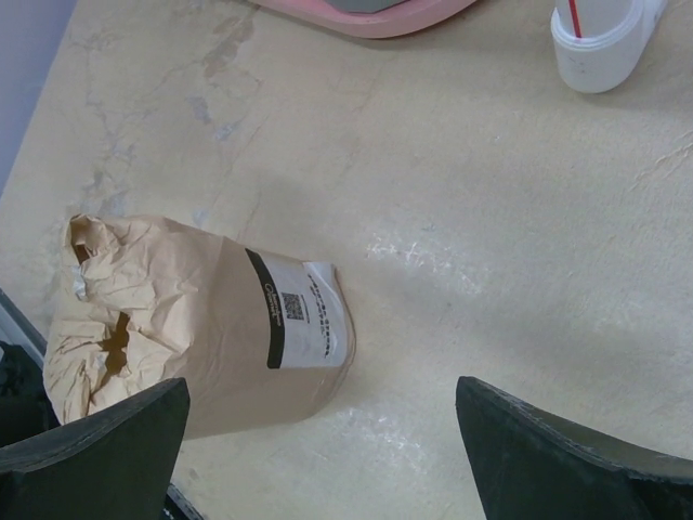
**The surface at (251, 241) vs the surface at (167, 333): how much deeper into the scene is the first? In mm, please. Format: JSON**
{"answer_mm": 156}

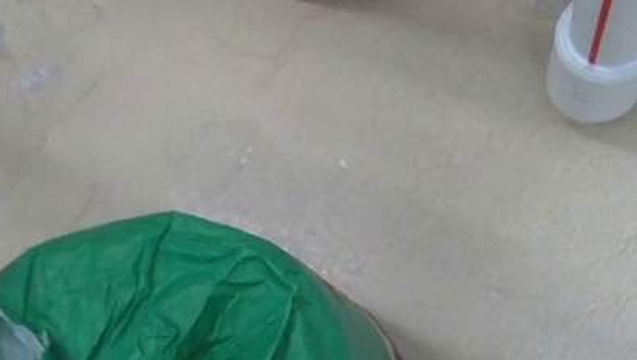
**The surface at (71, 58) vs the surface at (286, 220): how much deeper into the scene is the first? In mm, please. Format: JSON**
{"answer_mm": 49}

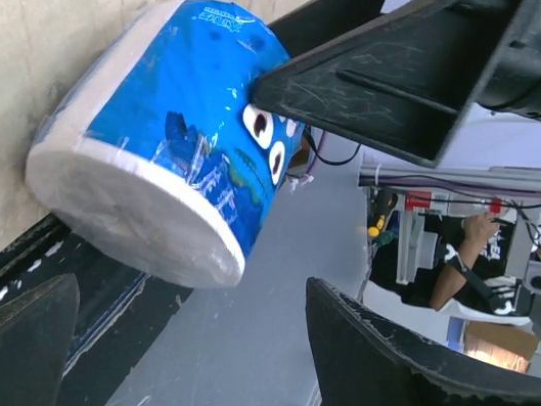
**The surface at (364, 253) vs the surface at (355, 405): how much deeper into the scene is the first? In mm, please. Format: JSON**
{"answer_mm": 843}

